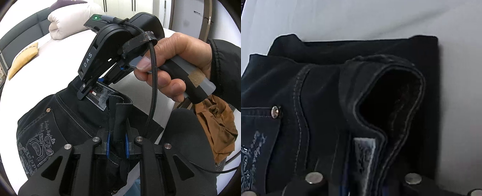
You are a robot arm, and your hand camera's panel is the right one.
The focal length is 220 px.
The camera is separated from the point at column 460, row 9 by 13.7 centimetres.
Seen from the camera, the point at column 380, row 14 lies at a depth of 18.9 centimetres.
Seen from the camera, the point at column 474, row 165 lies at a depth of 11.3 centimetres.
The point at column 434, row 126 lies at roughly 13.6 centimetres from the camera.
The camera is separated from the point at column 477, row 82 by 12.1 centimetres.
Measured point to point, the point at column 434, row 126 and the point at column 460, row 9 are 8.4 centimetres apart.
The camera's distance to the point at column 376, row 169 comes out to 9.8 centimetres.
